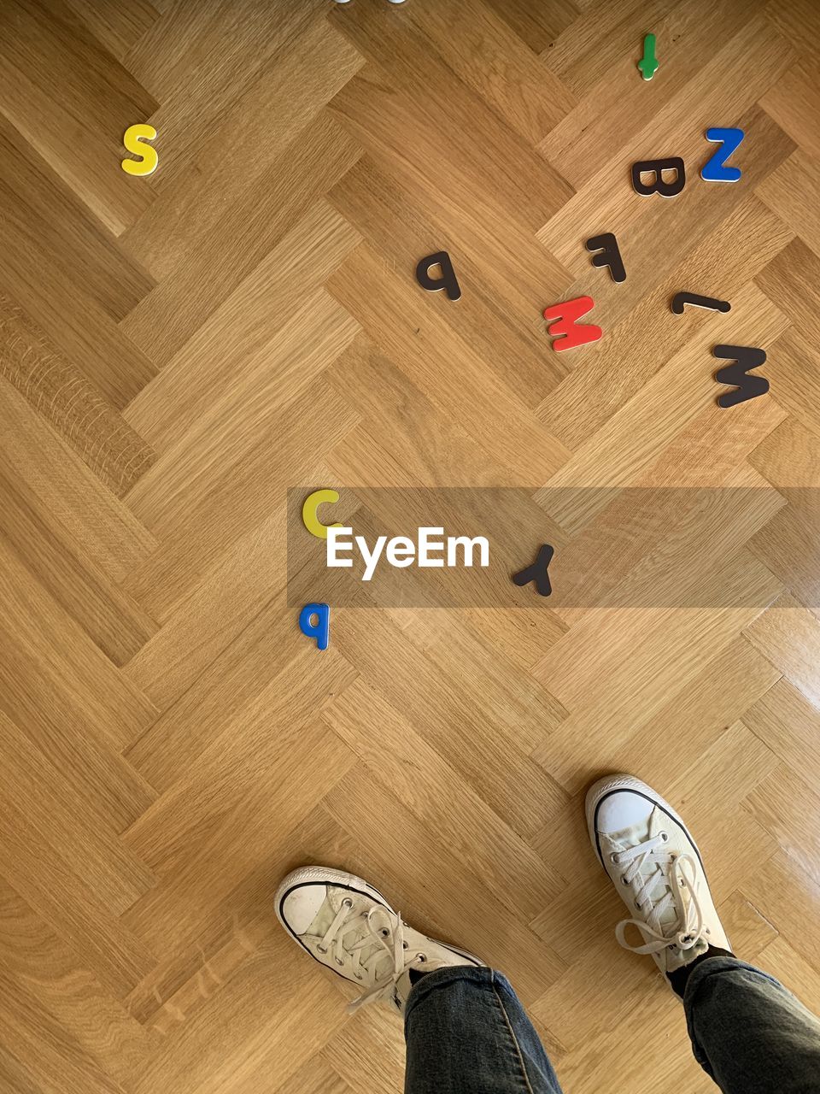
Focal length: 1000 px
**Work out how far the magnetic alphabet letter at x=740, y=373 is from the camera's viewpoint. Give it in millimetres.**
1037 mm

**Estimate how far from the lens the jeans cuff at x=698, y=984 is. Give it in millimetres.**
913 mm

**What depth would a depth sensor at the camera report for the white sneaker at x=654, y=871 in millimetres?**
1008 mm

**In the actual world, the white sneaker at x=654, y=871 is how far from the magnetic alphabet letter at x=740, y=373 in millimetres?**
519 mm

**Estimate the distance from the camera to pixel x=127, y=92. Give it in millimetres.**
1044 mm

**So how far away from us is pixel x=698, y=819 in this picture in millimetres?**
1034 mm

**camera to pixel x=398, y=239 distance pls
Give it in millimetres.**
1044 mm

**In this photo, does pixel x=489, y=819 lie less than 2000 mm from the point the shot was taken from? (Y/N)**
Y

